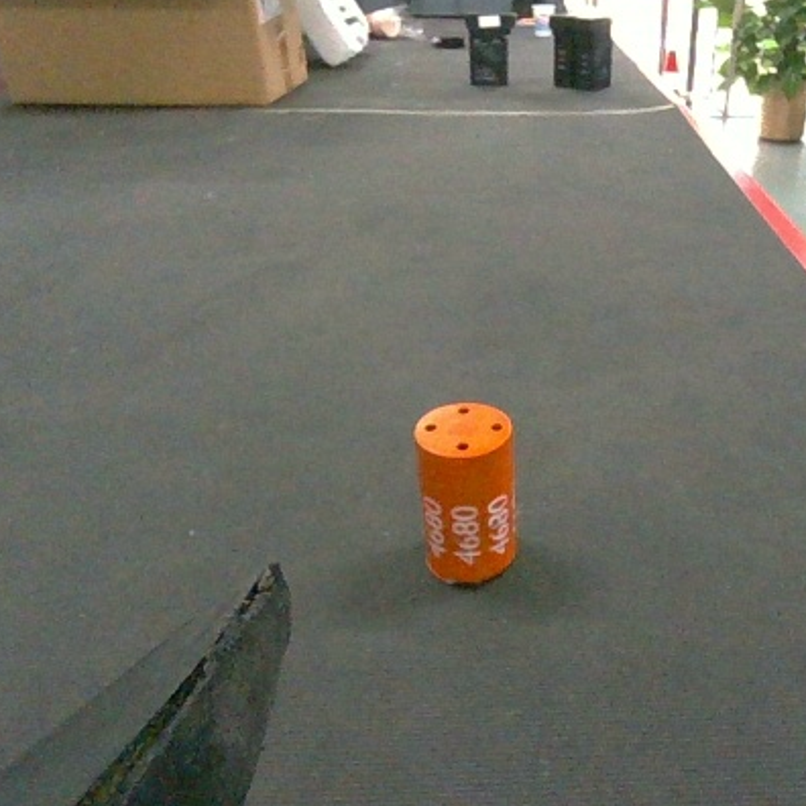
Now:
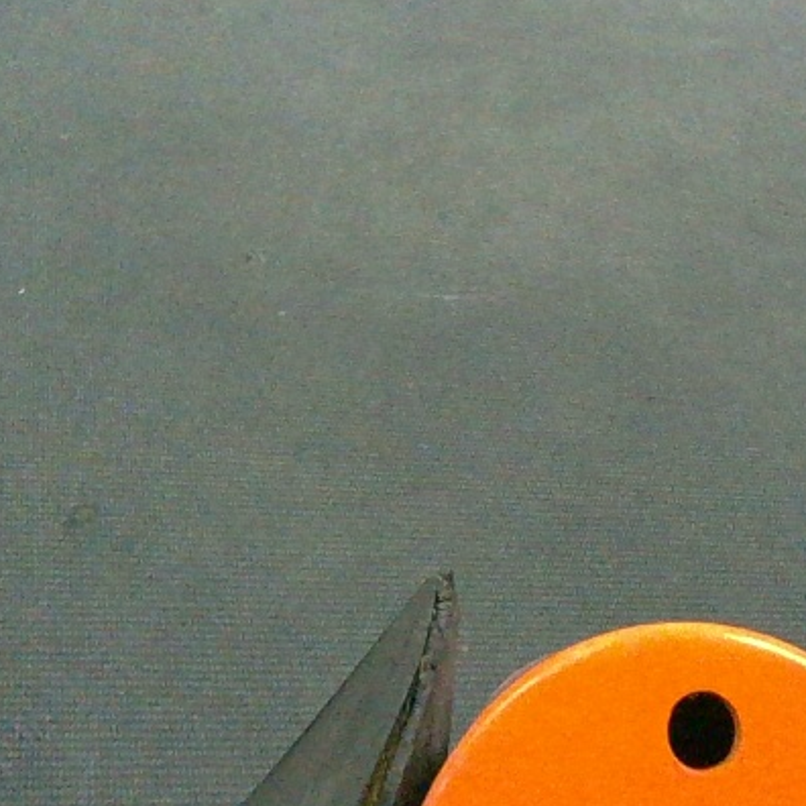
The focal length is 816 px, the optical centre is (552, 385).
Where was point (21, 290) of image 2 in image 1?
[190, 532]
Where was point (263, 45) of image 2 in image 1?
[363, 352]
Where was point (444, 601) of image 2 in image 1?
on the gripper
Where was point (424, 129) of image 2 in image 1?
[489, 396]
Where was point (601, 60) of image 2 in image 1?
[625, 334]
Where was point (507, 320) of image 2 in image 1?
[564, 524]
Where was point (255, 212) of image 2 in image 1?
[362, 465]
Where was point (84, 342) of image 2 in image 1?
[237, 565]
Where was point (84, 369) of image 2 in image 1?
[238, 583]
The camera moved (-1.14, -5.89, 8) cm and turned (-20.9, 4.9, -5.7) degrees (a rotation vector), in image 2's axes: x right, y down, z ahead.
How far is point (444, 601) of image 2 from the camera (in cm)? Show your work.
Same point in image 1: it moves with the camera, so can't triangulate
Depth by eye ≈ 10.9 cm
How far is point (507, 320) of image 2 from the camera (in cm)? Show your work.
Same point in image 1: (564, 524)
Lens distortion: small
Without the rotation = (564, 524) rotated by (20.9, -4.9, 5.7) degrees = (494, 220)
Parallax in y = 220 - 320 = -100 px
Pixels from centre = 220 - 385 = -165 px
Depth = (focal length × move down - pixels from centre × move ahead) / parallax = (816 × (-5.89) - (-165) × 8) / (-100) = (-4806.24 - (-1320)) / (-100) = -3486.24 / (-100) = 34.9 cm
